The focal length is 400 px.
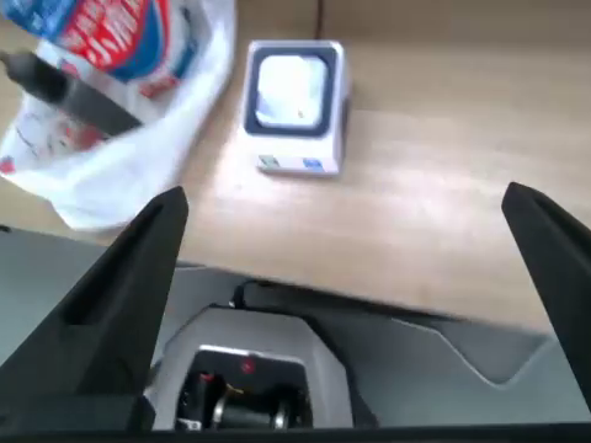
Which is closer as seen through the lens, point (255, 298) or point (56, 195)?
point (56, 195)

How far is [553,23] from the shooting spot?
39.4cm

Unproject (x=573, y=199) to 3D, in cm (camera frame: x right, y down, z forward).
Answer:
(25.7, -2.0, 35.9)

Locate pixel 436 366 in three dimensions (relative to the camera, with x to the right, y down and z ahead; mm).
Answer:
(368, 376, 1032)

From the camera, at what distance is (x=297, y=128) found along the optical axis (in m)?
0.371

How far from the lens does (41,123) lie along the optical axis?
1.478 feet

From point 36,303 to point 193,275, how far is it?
21.37 inches

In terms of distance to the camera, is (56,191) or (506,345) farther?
(506,345)

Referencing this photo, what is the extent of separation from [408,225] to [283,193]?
0.130 metres

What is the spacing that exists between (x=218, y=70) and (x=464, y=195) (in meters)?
0.292

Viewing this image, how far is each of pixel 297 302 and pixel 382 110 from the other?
797 mm

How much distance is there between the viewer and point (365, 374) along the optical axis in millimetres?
1064

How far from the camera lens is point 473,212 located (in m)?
0.377

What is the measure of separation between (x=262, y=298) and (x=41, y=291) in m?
0.732

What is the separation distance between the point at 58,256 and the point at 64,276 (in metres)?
0.072

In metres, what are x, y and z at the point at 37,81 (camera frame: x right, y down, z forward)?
(-0.242, -0.132, 0.387)

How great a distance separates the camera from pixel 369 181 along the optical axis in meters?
0.404

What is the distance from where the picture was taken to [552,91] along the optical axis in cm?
38.1

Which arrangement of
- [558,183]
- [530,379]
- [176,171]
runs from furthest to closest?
[530,379] > [176,171] > [558,183]

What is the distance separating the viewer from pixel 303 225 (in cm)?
41.0

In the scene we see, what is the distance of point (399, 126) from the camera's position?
408mm

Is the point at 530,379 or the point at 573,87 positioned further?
the point at 530,379

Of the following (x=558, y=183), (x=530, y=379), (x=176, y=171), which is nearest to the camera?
(x=558, y=183)
